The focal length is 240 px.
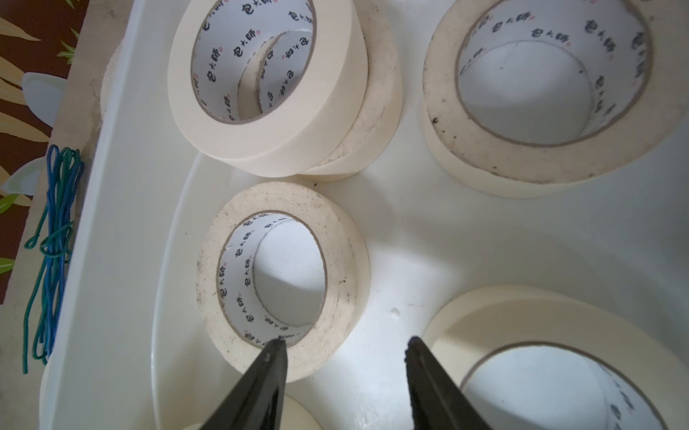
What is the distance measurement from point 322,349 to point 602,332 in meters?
0.130

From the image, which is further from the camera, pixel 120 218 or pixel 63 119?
pixel 63 119

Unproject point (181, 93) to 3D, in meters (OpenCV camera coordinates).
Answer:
(-0.094, -0.066, 0.140)

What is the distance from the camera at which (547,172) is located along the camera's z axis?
4.46 inches

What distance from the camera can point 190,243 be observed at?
0.583 ft

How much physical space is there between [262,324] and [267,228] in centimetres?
6.7

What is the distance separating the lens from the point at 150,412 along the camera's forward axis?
0.165 meters

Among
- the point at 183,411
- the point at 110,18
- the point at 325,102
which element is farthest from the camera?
the point at 110,18

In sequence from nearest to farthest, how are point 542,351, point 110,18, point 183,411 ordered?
1. point 542,351
2. point 183,411
3. point 110,18

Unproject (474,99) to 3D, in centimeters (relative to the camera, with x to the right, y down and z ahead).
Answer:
(8.6, -7.0, 15.9)

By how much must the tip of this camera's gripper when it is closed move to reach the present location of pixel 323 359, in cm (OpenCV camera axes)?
(-1.1, 2.7, 4.3)

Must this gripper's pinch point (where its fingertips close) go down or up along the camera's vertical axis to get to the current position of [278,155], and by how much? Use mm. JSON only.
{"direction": "up", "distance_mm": 79}

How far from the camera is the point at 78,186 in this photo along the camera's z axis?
0.937 feet

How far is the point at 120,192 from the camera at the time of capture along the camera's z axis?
0.139m

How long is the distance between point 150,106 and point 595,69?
0.849 feet

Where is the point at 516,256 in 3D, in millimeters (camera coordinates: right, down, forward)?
(104, 23, 144)

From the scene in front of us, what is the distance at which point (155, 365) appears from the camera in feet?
0.542

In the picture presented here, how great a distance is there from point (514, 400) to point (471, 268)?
0.071 meters

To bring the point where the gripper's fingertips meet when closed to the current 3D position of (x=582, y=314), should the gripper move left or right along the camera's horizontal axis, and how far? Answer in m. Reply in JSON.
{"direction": "right", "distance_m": 0.104}

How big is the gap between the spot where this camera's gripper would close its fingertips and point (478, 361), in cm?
6.9

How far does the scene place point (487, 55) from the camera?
6.29 inches

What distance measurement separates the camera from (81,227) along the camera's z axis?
0.131 metres

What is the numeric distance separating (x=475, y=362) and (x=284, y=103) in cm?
14.9

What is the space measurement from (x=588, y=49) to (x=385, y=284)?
173mm

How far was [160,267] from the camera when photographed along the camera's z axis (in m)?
0.164

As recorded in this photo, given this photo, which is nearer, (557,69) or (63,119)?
(557,69)

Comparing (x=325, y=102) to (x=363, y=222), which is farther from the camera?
(x=363, y=222)
